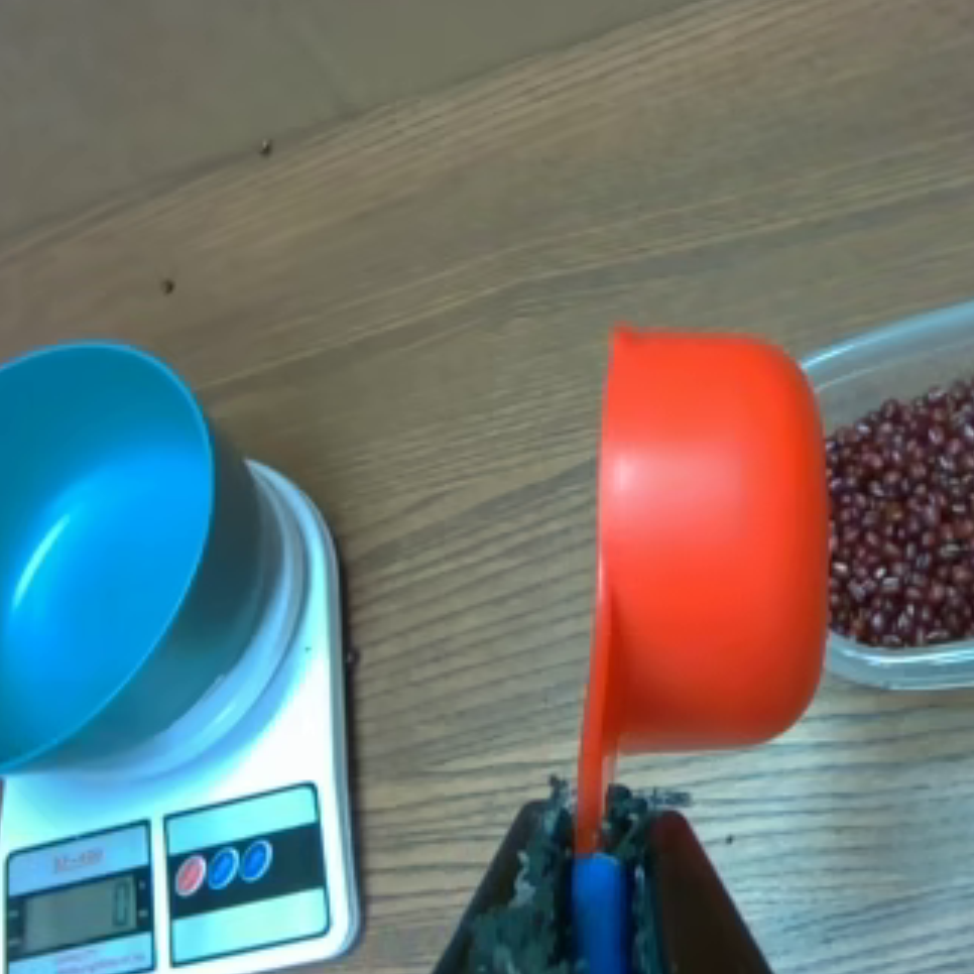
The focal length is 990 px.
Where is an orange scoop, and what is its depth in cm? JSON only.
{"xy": [709, 627], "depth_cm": 9.3}
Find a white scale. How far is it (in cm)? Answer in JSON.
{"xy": [170, 860], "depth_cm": 37.7}
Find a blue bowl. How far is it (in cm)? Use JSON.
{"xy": [43, 594], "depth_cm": 41.8}
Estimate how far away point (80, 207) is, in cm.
58.3
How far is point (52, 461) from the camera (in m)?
0.417
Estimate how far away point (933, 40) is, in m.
0.467
